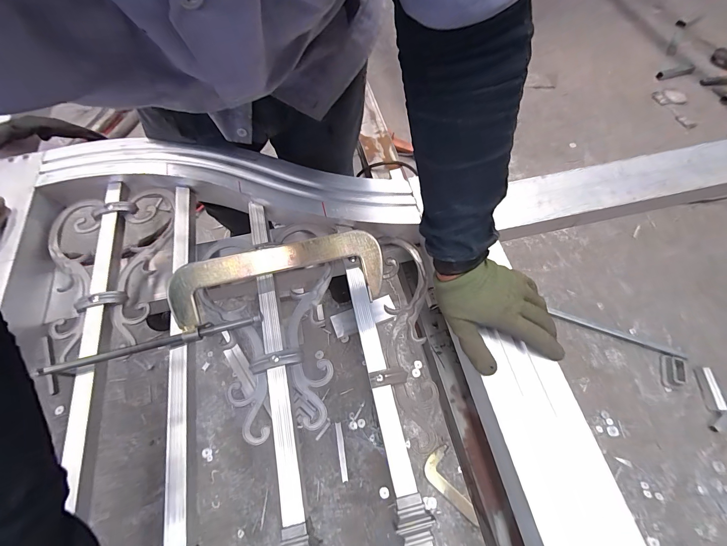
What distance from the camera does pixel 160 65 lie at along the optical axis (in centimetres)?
24.1

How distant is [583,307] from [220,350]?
1208 millimetres

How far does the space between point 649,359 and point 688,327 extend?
189 mm

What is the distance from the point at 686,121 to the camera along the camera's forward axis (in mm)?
1417

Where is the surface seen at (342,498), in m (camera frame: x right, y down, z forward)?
(-0.058, 0.611, 0.885)

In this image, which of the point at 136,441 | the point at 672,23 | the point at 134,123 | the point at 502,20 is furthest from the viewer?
the point at 672,23

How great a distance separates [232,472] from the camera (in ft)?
3.025

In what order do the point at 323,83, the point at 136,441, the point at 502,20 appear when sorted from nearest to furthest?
the point at 502,20
the point at 323,83
the point at 136,441

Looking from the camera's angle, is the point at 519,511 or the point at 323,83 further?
the point at 323,83

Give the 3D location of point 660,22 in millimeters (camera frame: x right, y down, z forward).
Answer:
(1672, -1405, 1835)

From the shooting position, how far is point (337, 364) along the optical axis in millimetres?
1042

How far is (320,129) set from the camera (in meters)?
0.575

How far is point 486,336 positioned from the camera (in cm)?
43.8

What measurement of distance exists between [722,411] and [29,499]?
4.697 feet

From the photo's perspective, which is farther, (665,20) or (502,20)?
(665,20)

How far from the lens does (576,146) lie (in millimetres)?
1429

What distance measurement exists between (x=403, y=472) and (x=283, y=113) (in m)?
0.532

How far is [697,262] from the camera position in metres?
1.137

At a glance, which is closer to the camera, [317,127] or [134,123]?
[317,127]

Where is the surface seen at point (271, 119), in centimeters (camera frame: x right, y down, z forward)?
(-14.6, -24.4, 52.1)

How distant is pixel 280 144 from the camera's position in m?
0.630

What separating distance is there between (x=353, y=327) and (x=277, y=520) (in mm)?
555

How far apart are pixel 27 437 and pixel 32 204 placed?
0.551m
